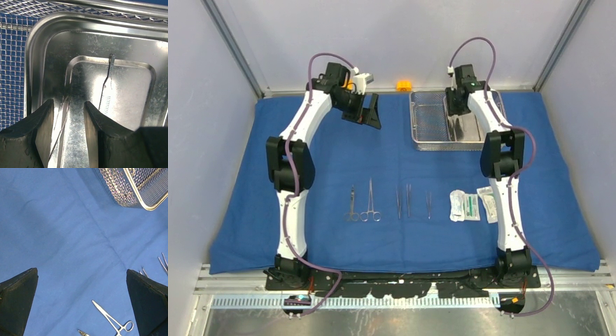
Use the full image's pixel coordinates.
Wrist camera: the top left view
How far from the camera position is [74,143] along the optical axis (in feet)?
0.587

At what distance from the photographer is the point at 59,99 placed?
16.2 cm

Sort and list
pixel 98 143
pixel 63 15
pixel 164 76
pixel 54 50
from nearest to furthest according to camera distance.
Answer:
pixel 98 143 → pixel 63 15 → pixel 54 50 → pixel 164 76

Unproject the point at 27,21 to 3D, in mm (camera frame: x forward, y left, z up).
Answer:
(142, 55, 60)

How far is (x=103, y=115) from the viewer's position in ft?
0.339

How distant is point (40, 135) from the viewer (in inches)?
3.05

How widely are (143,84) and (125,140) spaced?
0.447 feet

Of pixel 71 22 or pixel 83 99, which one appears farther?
pixel 83 99

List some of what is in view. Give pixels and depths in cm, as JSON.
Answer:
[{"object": "thin steel instrument", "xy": [65, 119], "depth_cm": 17.0}, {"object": "ribbed forceps", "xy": [107, 88], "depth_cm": 16.5}]

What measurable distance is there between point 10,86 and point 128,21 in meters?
0.132

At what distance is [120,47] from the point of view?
154mm

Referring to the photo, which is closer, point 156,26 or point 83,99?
point 156,26

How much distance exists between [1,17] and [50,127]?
0.372 feet

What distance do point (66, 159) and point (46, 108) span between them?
0.103 metres

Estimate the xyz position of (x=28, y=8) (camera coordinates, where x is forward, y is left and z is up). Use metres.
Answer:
(0.126, 0.048, 0.065)

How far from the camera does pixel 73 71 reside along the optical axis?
156 millimetres

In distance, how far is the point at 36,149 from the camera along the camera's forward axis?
0.226 feet

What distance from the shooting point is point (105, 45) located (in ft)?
0.499
